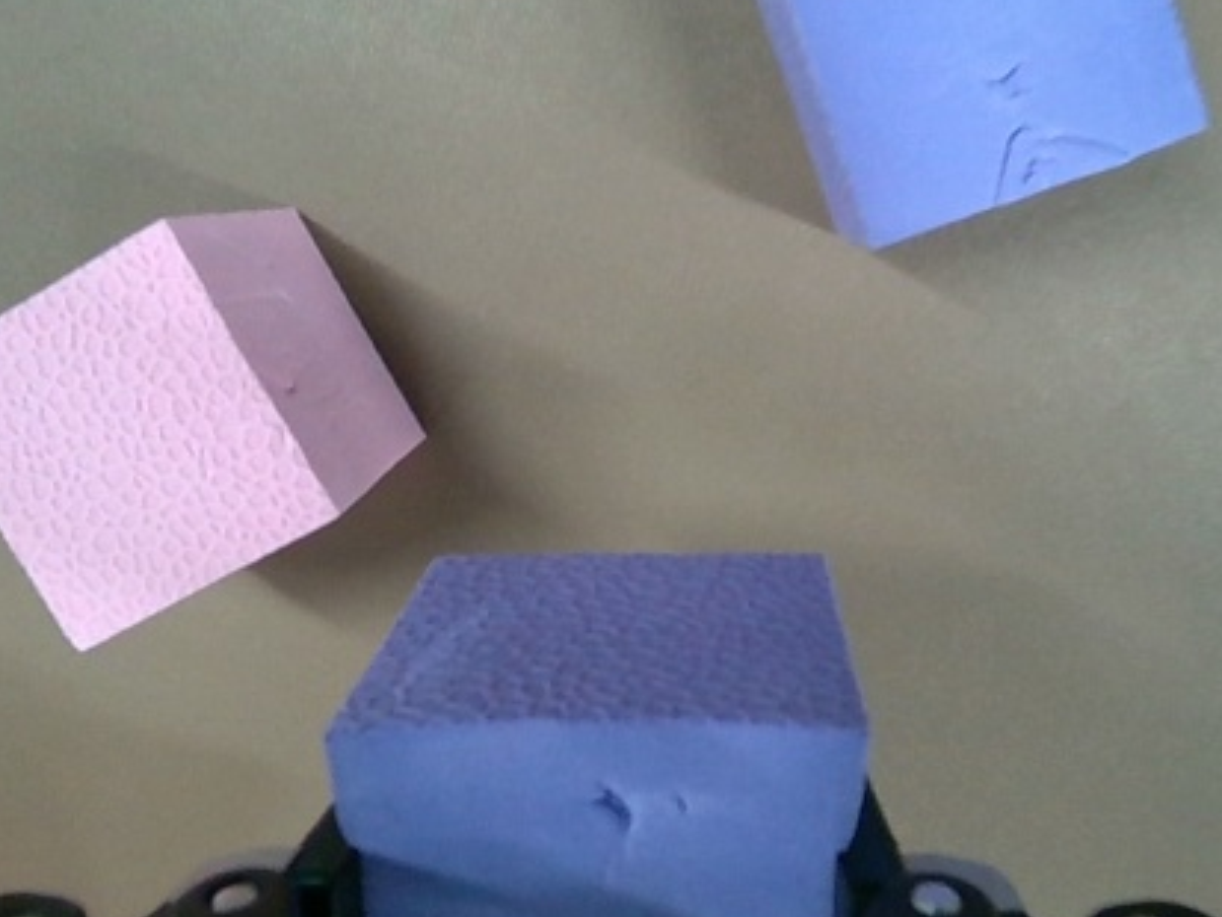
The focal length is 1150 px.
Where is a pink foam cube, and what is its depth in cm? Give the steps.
Location: (164, 424)
Opposite edges: (80, 269), (256, 560)
Size in the image = sqrt((256 - 80)^2 + (560 - 269)^2) = 340 px
Physical size: about 6.0 cm
Distance = focal length * physical size / size in the image = 1150 * 6.0 / 340 = 20.3 cm
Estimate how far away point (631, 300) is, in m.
0.260
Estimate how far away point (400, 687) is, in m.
0.130
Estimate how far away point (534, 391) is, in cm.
26.5
